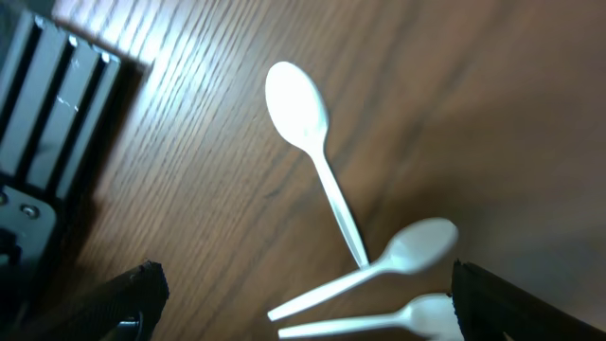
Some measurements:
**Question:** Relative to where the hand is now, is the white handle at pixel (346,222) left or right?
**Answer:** right

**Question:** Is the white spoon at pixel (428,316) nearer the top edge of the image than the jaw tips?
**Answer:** No.

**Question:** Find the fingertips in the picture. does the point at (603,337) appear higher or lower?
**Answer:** In the picture, the point at (603,337) appears lower than the fingertips.

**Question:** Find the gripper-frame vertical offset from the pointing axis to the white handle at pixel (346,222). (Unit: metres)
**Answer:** You'd move 0.070 metres down.

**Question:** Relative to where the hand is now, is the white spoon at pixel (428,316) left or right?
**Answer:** right

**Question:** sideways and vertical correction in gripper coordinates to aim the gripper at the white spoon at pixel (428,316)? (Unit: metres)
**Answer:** The gripper should go 0.105 metres right and 0.154 metres down.

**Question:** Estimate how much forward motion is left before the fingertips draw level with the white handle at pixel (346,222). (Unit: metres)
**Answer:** Approximately 0.129 metres.

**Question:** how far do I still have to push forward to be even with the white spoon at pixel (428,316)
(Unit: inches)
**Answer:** 4.3 inches more.

